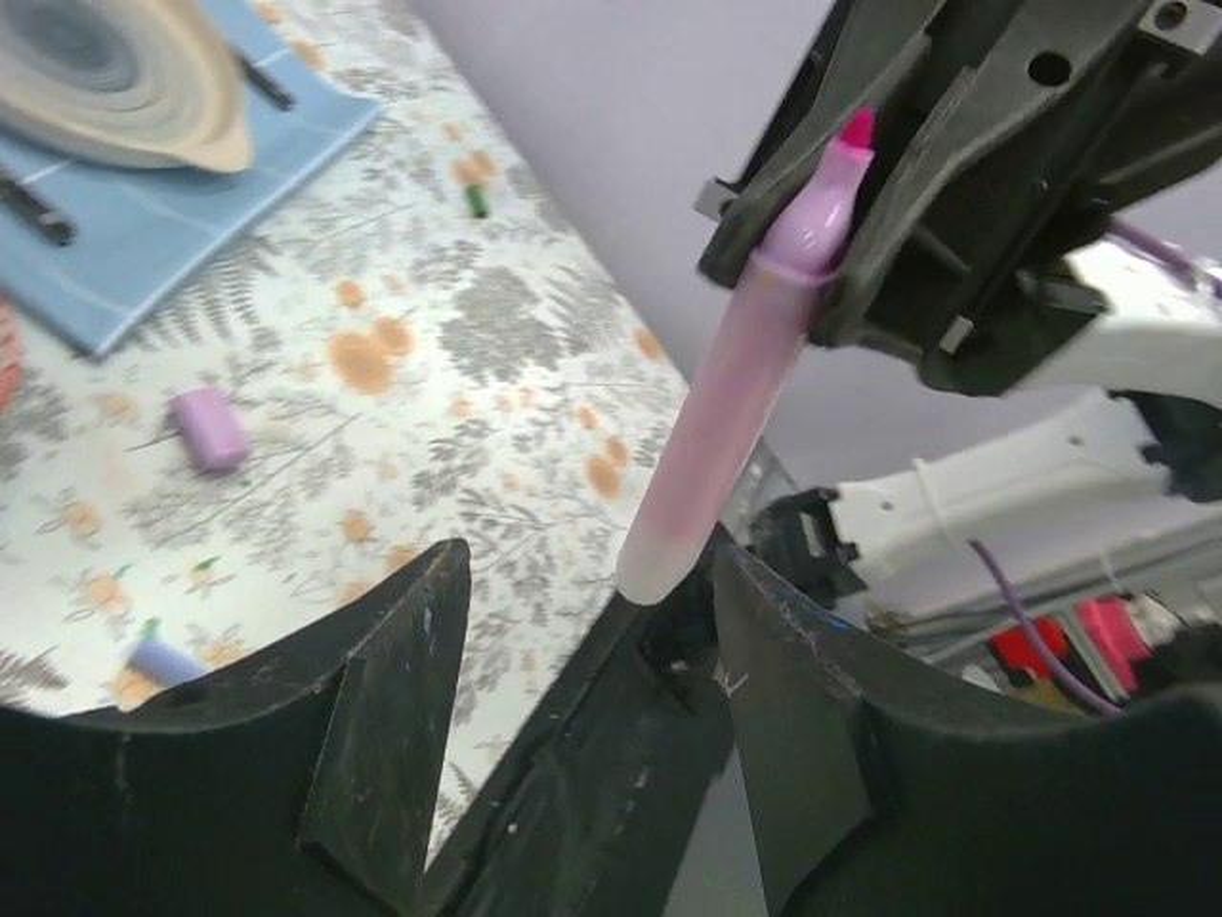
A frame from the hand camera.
Prompt: Hooking the lilac pen cap at x=205, y=419 and towing it rightward across the picture would take it which way, toward the centre or away from the centre?
a. away from the centre b. toward the centre
Response: b. toward the centre

Prompt: With x increasing rightward, is the step dx from the lilac pen cap at x=205, y=419 to the image centre positive?
a. yes b. no
Response: a. yes

